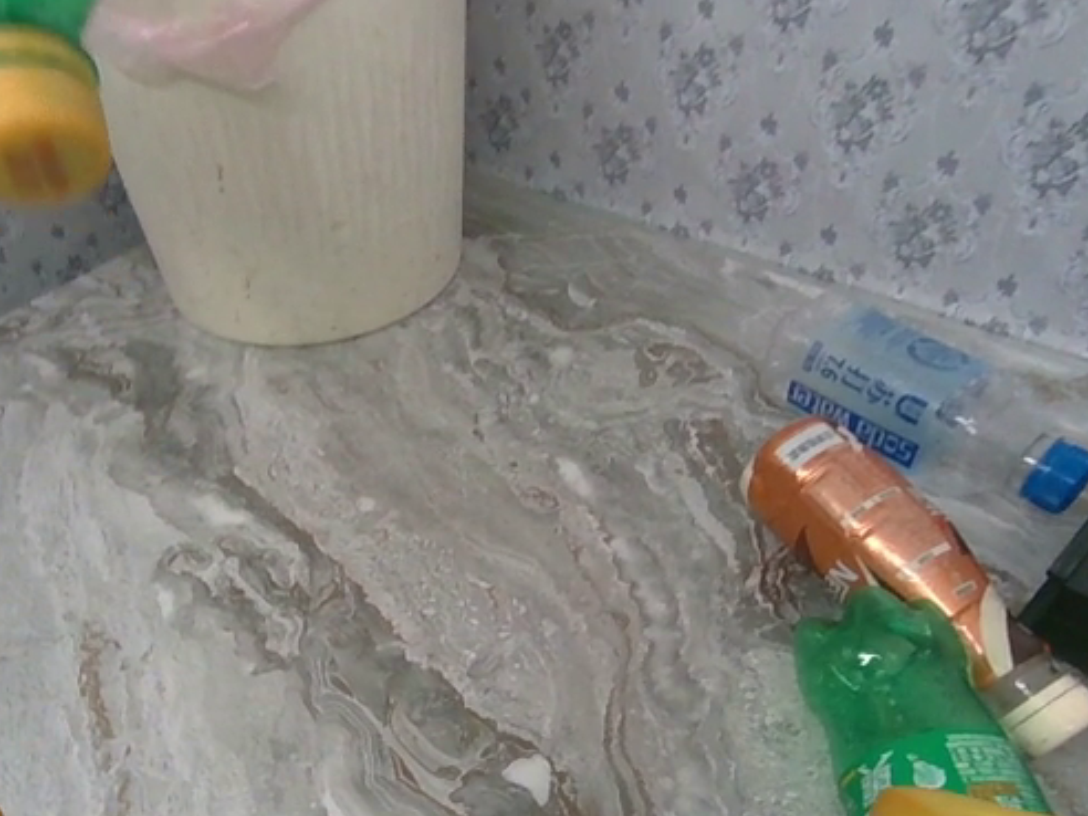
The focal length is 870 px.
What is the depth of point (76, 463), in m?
0.514
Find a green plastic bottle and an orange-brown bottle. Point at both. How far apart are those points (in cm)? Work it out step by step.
Green plastic bottle: pixel (885, 682), depth: about 30.9 cm
Orange-brown bottle: pixel (841, 509), depth: about 36.9 cm
Gap in the image plane: about 6.4 cm
Depth gap = 36.9 - 30.9 = 6.0 cm
Distance = sqrt(gap in the image plane^2 + depth gap^2) = sqrt(6.4^2 + 6.0^2) = 8.8 cm
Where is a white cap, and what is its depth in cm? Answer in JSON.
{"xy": [1062, 708], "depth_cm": 32.3}
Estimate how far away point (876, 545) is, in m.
0.359
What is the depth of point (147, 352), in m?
0.590
